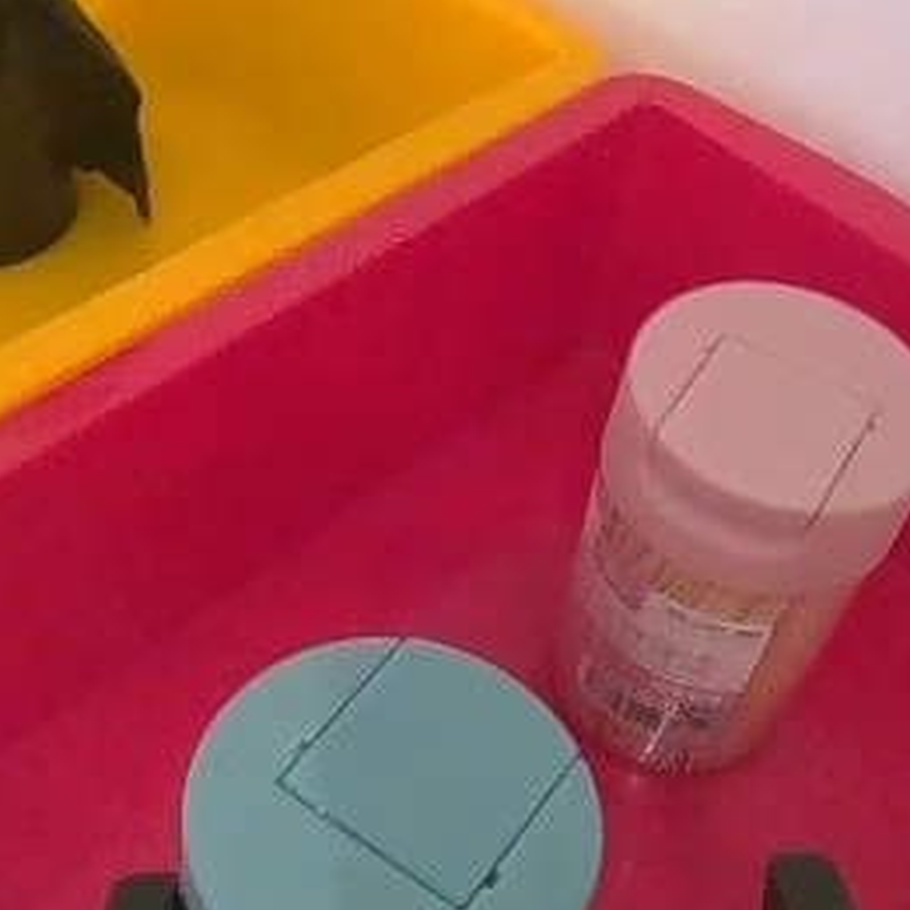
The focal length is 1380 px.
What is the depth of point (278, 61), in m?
0.342
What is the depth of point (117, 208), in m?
0.335
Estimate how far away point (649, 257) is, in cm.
29.2
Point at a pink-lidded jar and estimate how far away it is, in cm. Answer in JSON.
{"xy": [747, 519], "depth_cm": 19.9}
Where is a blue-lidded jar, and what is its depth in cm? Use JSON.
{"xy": [386, 859], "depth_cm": 15.0}
